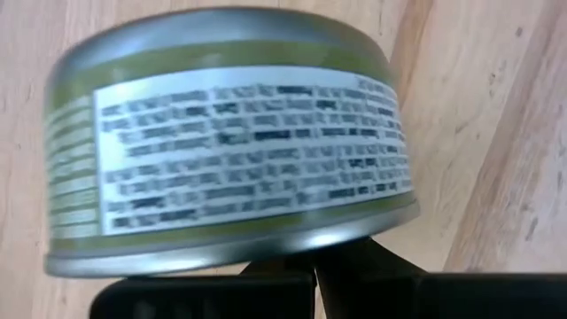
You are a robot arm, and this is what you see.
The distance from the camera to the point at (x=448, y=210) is 12 cm.
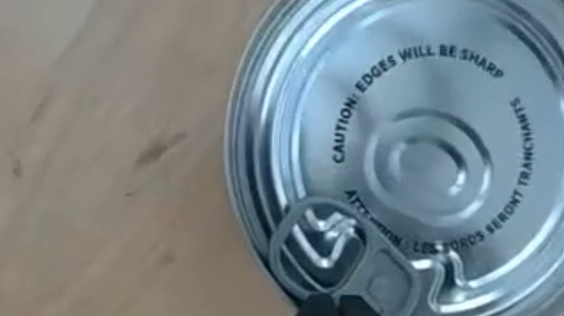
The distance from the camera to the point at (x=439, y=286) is 11 cm.
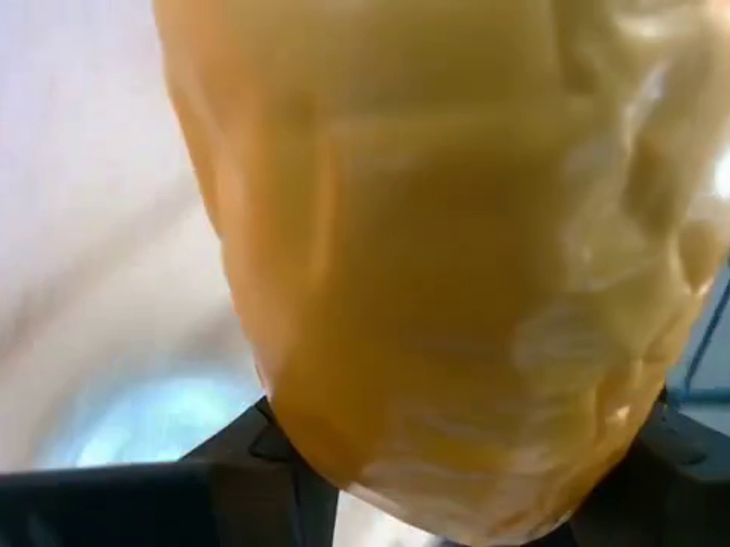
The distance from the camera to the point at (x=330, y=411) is 6 cm.
